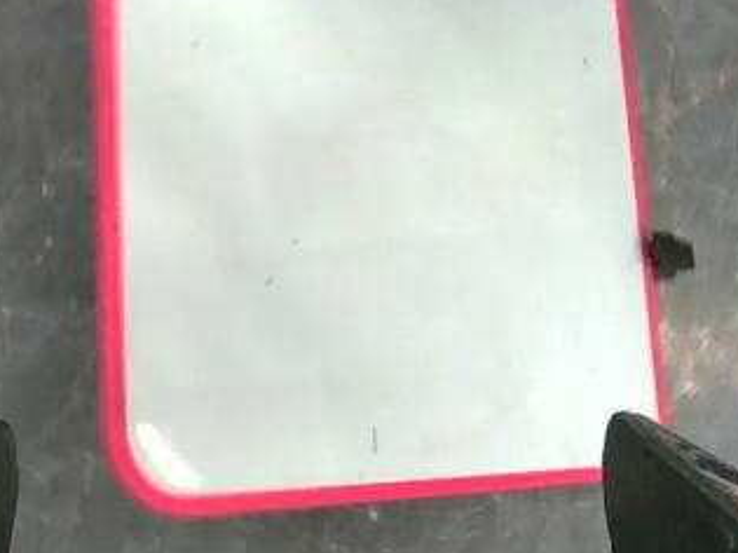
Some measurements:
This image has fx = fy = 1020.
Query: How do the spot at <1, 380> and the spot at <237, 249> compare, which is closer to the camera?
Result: The spot at <237, 249>, by the look of it.
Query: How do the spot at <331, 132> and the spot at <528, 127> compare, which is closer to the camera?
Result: The spot at <331, 132>, by the look of it.
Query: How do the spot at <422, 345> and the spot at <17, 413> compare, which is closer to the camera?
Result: The spot at <422, 345>, by the look of it.
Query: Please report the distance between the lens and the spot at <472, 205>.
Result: The spot at <472, 205> sits about 397 mm away.
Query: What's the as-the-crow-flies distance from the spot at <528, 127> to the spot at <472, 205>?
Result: Approximately 53 mm.
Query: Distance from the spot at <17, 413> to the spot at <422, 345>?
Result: That's roughly 224 mm.
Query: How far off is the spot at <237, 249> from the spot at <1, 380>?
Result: The distance is about 221 mm.
